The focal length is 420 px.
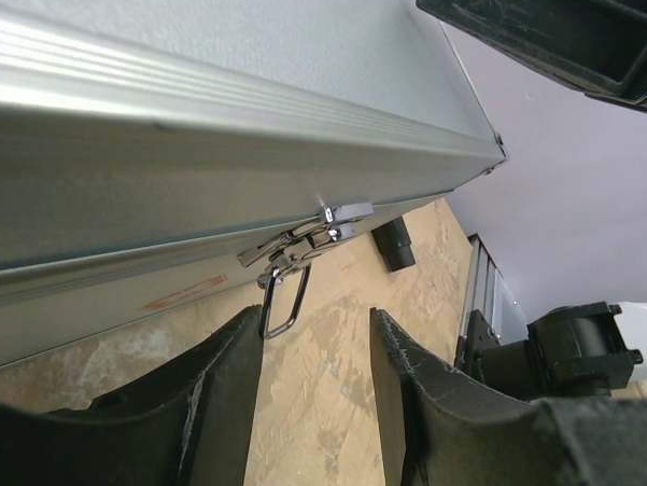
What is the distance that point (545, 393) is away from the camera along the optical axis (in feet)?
1.332

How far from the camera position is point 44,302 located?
0.091 m

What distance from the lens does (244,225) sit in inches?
3.82

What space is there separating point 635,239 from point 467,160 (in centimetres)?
64.1

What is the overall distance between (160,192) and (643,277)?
785 millimetres

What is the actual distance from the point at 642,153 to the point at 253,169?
2.251 ft

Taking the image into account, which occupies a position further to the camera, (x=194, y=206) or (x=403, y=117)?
(x=403, y=117)

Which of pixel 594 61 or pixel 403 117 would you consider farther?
pixel 594 61

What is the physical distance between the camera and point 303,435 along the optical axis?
24.8cm

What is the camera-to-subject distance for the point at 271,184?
0.079 meters

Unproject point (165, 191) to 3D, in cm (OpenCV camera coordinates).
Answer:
(-2.3, -0.8, 6.3)

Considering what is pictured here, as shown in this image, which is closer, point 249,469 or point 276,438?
point 249,469

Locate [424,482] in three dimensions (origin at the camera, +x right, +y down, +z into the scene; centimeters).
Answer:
(1.5, 3.5, 6.1)

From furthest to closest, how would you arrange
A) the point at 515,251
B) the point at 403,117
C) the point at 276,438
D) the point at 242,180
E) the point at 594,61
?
1. the point at 515,251
2. the point at 276,438
3. the point at 594,61
4. the point at 403,117
5. the point at 242,180

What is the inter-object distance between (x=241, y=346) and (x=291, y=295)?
0.181m

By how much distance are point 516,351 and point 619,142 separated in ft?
1.178

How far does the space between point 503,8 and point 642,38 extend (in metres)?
0.047

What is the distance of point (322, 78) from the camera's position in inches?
3.38

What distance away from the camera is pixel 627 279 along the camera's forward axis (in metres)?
0.650

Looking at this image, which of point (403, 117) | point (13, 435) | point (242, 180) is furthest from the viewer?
point (403, 117)

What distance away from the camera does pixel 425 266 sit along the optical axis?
0.497 metres

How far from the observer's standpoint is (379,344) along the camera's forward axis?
0.113m

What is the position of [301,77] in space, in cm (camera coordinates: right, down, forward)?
(-0.4, -3.1, 8.0)
